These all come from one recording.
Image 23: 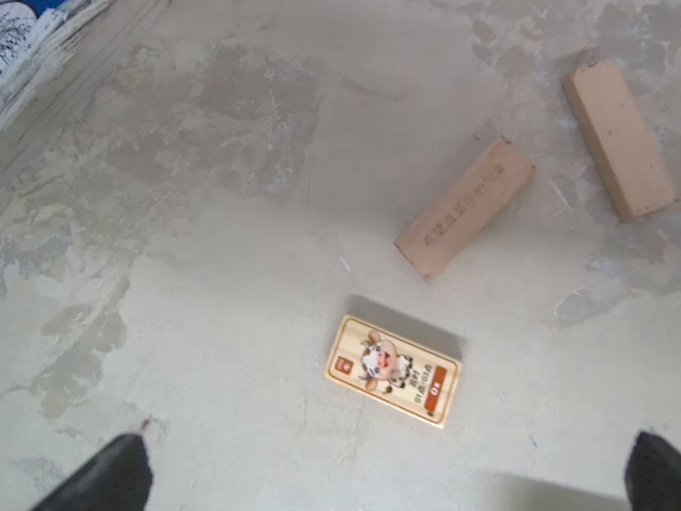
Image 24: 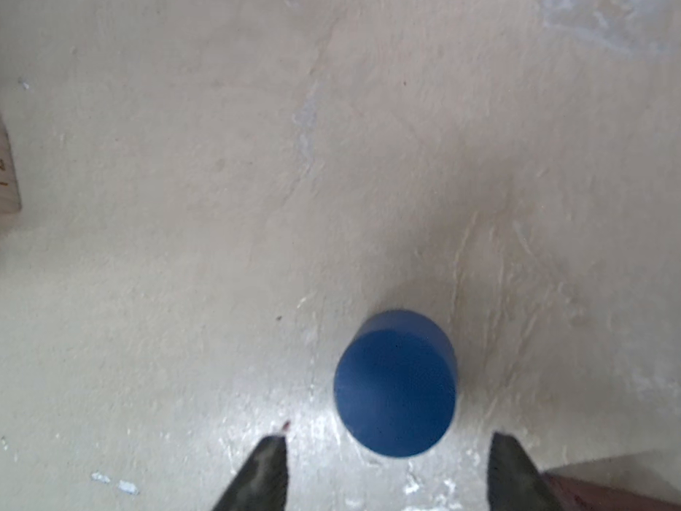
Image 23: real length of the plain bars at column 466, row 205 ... 7.7 cm
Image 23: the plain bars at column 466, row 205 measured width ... 2.4 cm
